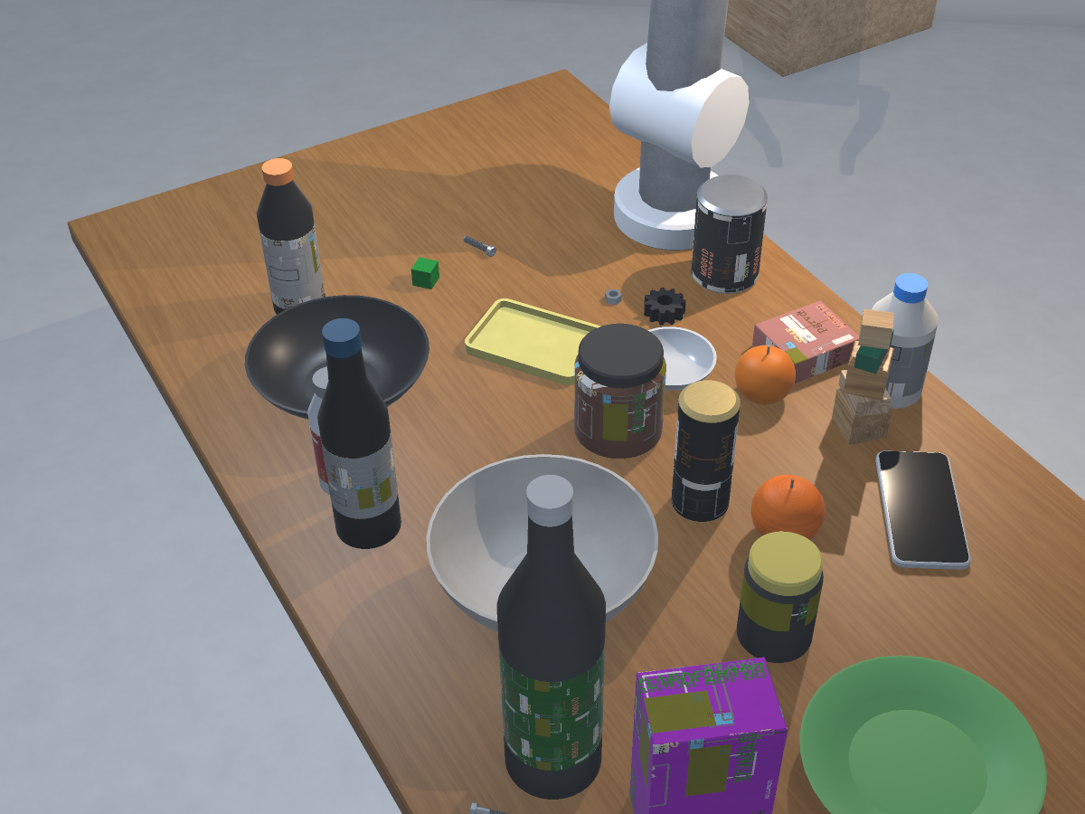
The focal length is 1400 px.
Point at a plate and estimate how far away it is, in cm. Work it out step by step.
Pixel: (919, 743)
Edges: (799, 734), (1034, 734)
Apparent size = 1034 - 799 = 235 px
Real size ≈ 18.2 cm
Depth = focal length * real size / apparent size = 1400 * 18.2 / 235 = 108.4 cm
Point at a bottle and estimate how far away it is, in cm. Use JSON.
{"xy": [909, 337], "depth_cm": 132.8}
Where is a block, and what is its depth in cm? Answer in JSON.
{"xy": [866, 379], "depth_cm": 130.1}
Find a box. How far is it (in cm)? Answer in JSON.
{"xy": [808, 338], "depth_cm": 142.6}
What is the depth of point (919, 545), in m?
1.247
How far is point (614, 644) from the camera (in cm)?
118.1
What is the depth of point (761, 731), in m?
0.935
